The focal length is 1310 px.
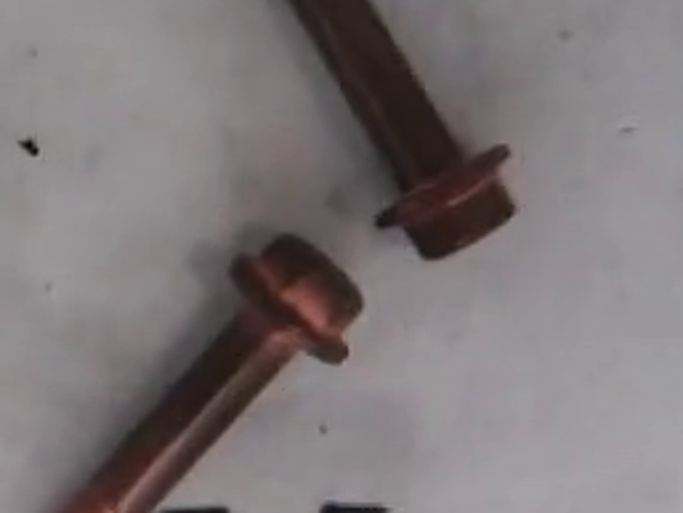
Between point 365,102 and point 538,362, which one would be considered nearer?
point 365,102

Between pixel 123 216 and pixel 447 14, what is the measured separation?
59 millimetres

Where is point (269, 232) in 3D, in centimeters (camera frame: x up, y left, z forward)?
(0.4, 1.1, 20.2)

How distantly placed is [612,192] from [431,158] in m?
0.036

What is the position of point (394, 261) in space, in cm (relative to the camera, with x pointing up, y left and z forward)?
(-0.1, -0.8, 20.5)

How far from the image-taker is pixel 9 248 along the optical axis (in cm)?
19.8

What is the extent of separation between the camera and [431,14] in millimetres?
202

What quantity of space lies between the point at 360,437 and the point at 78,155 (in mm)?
62

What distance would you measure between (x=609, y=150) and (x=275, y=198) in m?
0.053

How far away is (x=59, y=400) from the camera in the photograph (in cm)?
20.1

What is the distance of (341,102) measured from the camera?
0.662 feet

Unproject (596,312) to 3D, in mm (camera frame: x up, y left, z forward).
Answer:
(-9, -40, 209)

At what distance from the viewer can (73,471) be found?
0.665 ft

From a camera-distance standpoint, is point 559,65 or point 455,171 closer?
point 455,171

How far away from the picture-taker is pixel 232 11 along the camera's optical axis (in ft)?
0.652

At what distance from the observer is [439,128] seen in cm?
18.7

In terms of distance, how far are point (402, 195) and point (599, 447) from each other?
0.177 feet

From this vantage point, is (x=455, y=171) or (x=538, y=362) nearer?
(x=455, y=171)

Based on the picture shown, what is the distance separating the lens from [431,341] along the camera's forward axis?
207mm

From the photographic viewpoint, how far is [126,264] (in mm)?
200
